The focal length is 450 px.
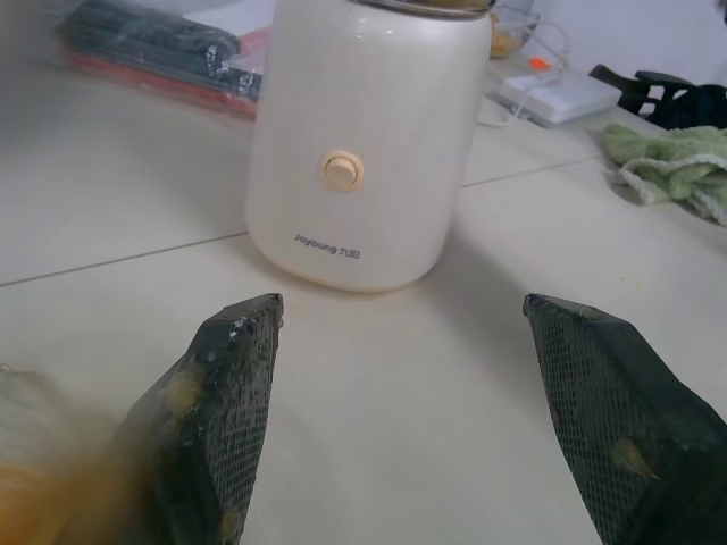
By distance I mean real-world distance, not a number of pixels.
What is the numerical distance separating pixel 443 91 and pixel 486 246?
14.6cm

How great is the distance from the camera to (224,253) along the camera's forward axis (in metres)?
0.277

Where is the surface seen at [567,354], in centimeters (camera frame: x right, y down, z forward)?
(3.8, 1.5, 8.2)

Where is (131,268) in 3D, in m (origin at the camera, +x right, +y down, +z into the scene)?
(-0.132, -0.003, 0.252)

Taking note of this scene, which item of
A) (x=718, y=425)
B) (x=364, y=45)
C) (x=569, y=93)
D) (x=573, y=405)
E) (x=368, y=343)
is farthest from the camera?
(x=569, y=93)

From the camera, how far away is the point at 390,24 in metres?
0.187

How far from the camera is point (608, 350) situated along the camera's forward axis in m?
0.069

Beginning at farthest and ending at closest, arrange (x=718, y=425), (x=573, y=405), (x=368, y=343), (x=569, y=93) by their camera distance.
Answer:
(x=569, y=93), (x=368, y=343), (x=573, y=405), (x=718, y=425)

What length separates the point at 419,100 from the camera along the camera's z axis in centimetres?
20.3

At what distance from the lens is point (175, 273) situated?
25.6 centimetres

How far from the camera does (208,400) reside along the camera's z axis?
6.0cm

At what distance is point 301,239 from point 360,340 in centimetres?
6.4

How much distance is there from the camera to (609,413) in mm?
68

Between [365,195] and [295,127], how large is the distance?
0.047 meters

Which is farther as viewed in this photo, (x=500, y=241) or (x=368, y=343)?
(x=500, y=241)

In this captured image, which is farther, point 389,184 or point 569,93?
point 569,93

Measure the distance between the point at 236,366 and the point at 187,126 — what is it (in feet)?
1.229

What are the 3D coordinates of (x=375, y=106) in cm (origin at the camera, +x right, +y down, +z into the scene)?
(0.5, -7.6, 20.2)

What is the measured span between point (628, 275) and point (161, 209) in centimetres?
34.2

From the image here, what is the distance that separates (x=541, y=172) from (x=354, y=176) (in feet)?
0.947

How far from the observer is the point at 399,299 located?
0.271 meters

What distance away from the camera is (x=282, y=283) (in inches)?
10.48

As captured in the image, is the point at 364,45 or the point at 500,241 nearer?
the point at 364,45
